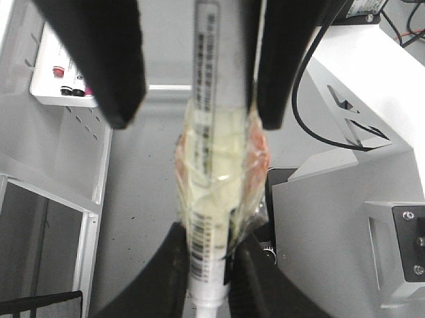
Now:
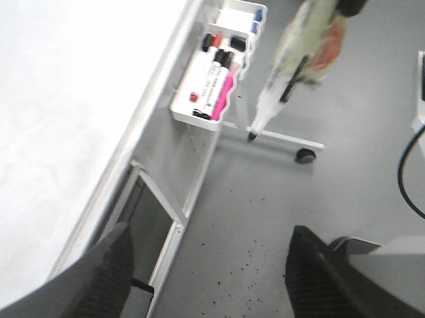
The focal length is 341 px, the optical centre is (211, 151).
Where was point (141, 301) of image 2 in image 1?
[66, 312]
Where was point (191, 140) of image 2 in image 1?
[78, 120]
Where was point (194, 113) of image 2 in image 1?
[63, 91]
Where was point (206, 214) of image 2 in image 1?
[128, 186]
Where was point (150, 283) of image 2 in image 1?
[74, 286]
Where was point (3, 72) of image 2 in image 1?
out of view
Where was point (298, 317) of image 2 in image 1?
on the gripper
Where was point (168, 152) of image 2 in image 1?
[46, 144]
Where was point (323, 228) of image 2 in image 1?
hidden
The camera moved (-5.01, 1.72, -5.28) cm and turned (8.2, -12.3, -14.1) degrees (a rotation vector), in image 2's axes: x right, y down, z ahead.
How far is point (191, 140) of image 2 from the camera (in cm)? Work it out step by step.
In image 1: (78, 120)
Lens distortion: small
With the camera's turn undone = (78, 120) rotated by (-8.2, 12.3, 14.1) degrees = (162, 148)
Parallax in x = 162 - 191 = -29 px
Pixels from centre = 162 - 211 = -49 px
Depth = (focal length * move right - pixels from centre * move ahead) / parallax = (341 * (-5.01) - (-49) * (-5.28)) / (-29) = (-1708.41 - 258.72) / (-29) = -1967.13 / (-29) = 67.8 cm
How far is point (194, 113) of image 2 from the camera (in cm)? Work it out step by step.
In image 1: (63, 91)
Lens distortion: small
With the camera's turn undone = (63, 91) rotated by (-8.2, 12.3, 14.1) degrees = (157, 119)
Parallax in x = 157 - 194 = -37 px
Pixels from centre = 157 - 211 = -54 px
Depth = (focal length * move right - pixels from centre * move ahead) / parallax = (341 * (-5.01) - (-54) * (-5.28)) / (-37) = (-1708.41 - 285.12) / (-37) = -1993.53 / (-37) = 53.9 cm
